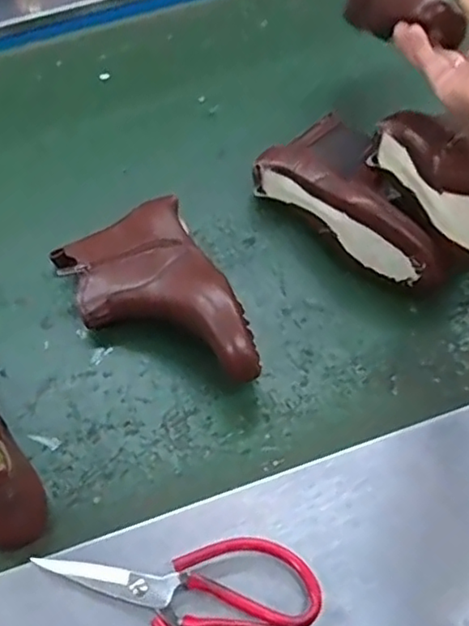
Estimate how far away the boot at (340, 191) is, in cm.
63.5
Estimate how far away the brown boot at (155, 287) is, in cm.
58.8
